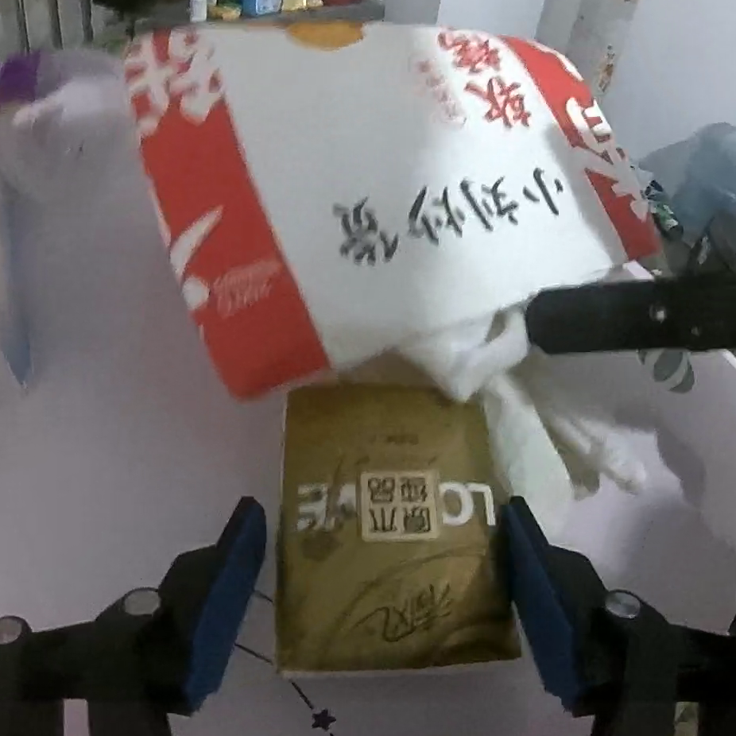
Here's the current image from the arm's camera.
If you measured straight from the red-and-white bag at x=358, y=191 to the gold paper packet at x=389, y=579 with a ruler, what would you get, in centimeters? Round it.
11
Let's figure out how wide the gold paper packet is. In centimeters, please. Round it.
5
Which is more close to camera, the gold paper packet or the red-and-white bag?
gold paper packet
